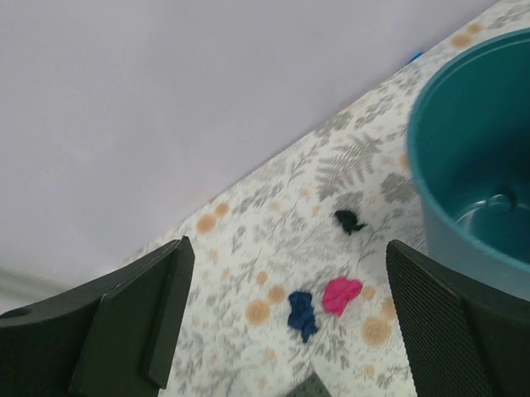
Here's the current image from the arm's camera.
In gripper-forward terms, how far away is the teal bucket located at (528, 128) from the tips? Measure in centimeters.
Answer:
25.4 cm.
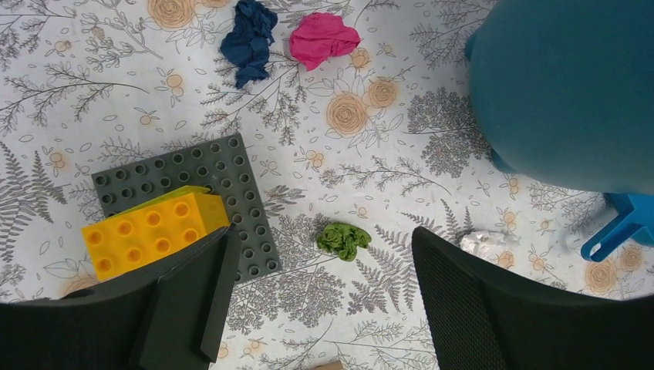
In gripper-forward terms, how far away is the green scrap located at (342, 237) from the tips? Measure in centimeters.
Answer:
7.6 cm.
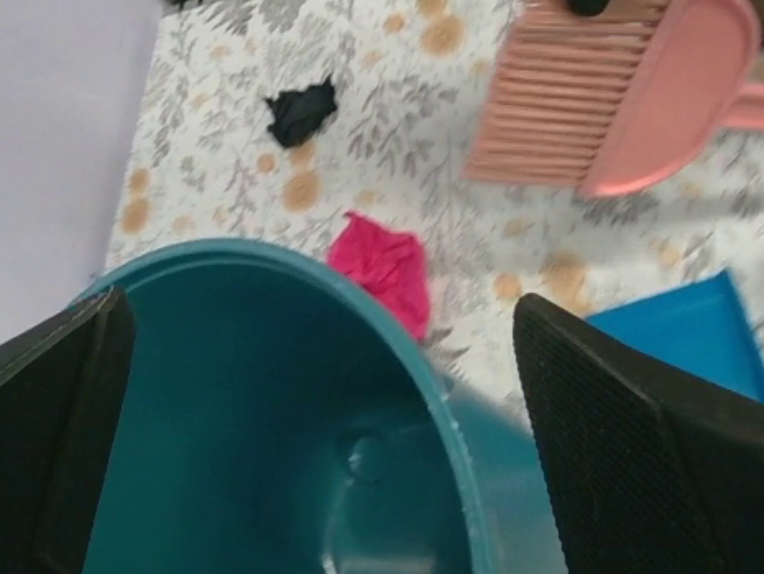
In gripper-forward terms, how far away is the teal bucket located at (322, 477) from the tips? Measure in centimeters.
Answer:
9.5 cm.
